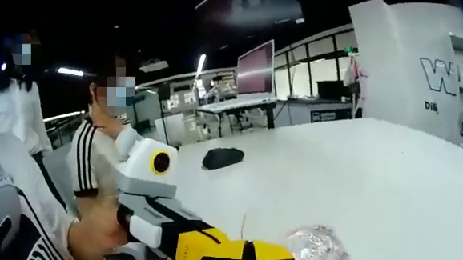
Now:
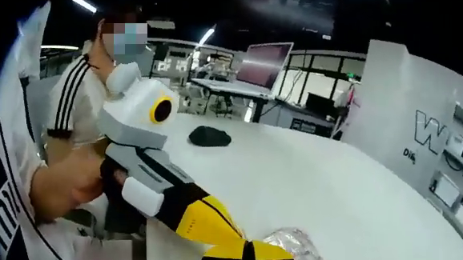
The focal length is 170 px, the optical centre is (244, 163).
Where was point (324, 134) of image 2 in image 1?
[344, 117]
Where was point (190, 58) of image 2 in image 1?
[195, 87]
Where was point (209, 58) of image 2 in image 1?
[212, 82]
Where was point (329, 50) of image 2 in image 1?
[318, 33]
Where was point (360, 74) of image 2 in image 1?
[355, 44]
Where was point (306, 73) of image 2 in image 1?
[307, 63]
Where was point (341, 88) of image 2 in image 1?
[344, 65]
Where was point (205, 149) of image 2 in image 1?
[220, 170]
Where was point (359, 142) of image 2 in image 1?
[380, 112]
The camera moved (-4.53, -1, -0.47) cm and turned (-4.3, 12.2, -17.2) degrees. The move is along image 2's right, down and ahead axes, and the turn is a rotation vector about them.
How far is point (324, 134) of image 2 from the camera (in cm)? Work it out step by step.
Match in image 1: (344, 117)
Lens distortion: too large to triangulate
Estimated depth: about 259.0 cm
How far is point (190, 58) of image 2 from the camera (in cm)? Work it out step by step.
Match in image 1: (195, 87)
Lens distortion: too large to triangulate
Estimated depth: about 425.1 cm
